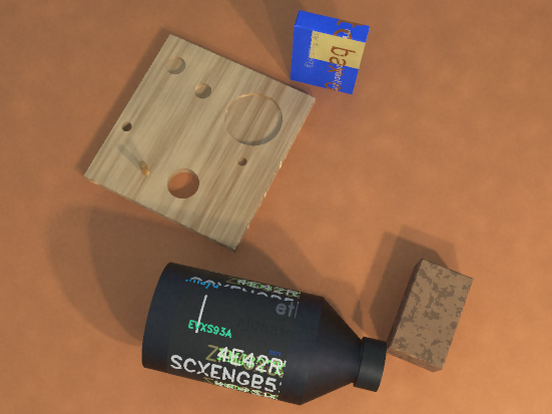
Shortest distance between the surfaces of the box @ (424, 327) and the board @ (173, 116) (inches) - 4.3 inches
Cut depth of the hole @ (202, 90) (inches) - 0.2 inches
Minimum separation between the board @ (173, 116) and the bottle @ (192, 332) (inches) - 1.1 inches
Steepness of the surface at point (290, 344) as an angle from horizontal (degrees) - 6°
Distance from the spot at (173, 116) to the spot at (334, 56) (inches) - 4.7 inches
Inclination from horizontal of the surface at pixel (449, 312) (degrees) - 0°
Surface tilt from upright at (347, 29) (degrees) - 90°
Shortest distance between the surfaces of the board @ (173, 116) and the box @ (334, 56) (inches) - 0.3 inches
